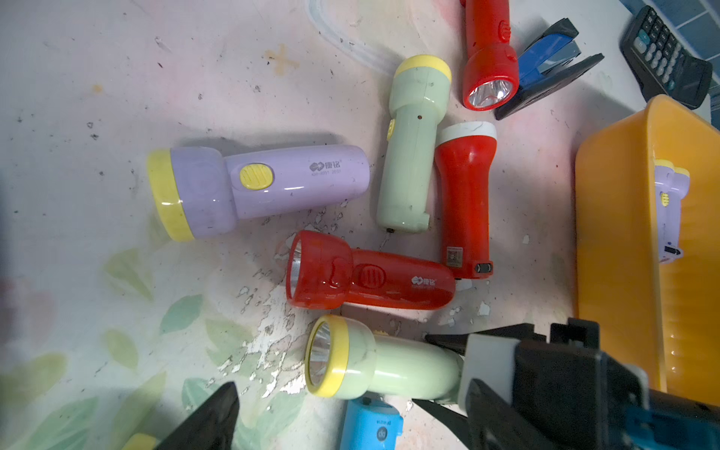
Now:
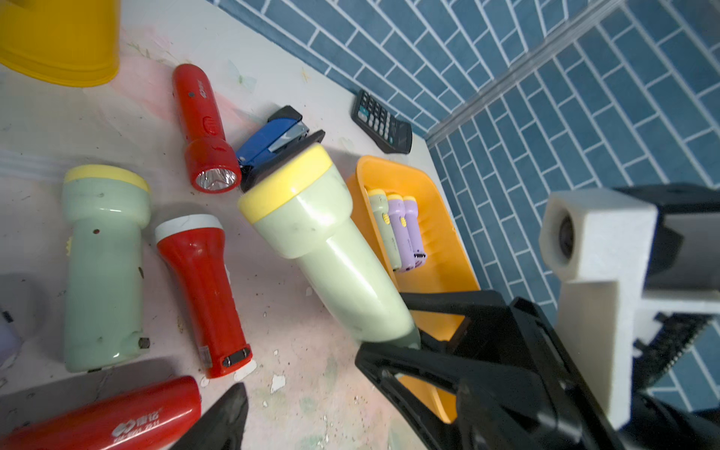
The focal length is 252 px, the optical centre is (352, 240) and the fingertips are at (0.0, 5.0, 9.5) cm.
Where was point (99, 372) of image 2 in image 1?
[386, 235]
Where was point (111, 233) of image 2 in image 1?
[426, 123]
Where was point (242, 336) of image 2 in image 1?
[487, 252]
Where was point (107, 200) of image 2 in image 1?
[433, 91]
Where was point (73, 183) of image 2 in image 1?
[411, 71]
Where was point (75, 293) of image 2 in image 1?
[395, 166]
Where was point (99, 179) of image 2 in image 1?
[432, 70]
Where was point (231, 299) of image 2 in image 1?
[486, 214]
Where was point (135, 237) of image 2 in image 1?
[434, 132]
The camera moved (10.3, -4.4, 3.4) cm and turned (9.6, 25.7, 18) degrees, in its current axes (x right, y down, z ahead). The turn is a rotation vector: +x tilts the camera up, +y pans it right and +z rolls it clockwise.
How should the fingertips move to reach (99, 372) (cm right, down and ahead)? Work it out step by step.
Match in image 1: (386, 235)
Lens distortion: small
With the camera's turn undone = (386, 235) rotated by (-9.6, -25.7, -18) degrees = (275, 286)
Parallax in x = 275 - 99 = 176 px
Pixels from centre = 275 - 352 = -77 px
Depth = (focal length · move right - pixels from centre · move ahead) / parallax = (252 · 10.3 - (-77) · 3.4) / 176 = (2595.6 - (-261.8)) / 176 = 2857.4 / 176 = 16.2 cm
Right of the camera ≈ -16.3 cm
Down from the camera ≈ 7.9 cm
From the fingertips = (right, down, depth) - fingertips = (-16.3, 7.9, 16.2) - (0.0, 5.0, 9.5) = (-16.3, 2.9, 6.7) cm
Would closing now pinch that exact spot? no
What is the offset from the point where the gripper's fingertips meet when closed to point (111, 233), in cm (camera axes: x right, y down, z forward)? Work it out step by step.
Match in image 1: (426, 123)
Lens distortion: small
With the camera's turn undone = (426, 123) rotated by (-9.6, -25.7, -18) degrees = (280, 172)
Parallax in x = 280 - 111 = 169 px
Pixels from centre = 280 - 352 = -72 px
Depth = (focal length · move right - pixels from centre · move ahead) / parallax = (252 · 10.3 - (-72) · 3.4) / 169 = (2595.6 - (-244.8)) / 169 = 2840.4 / 169 = 16.8 cm
Right of the camera = (x - centre x) · depth / focal length = (111 - 352) · 16.8 / 252 = -16.1 cm
Down from the camera = (y - centre y) · depth / focal length = (233 - 240) · 16.8 / 252 = -0.5 cm
From the fingertips = (right, down, depth) - fingertips = (-16.1, -0.5, 16.8) - (0.0, 5.0, 9.5) = (-16.1, -5.5, 7.3) cm
Would closing now pinch that exact spot? no
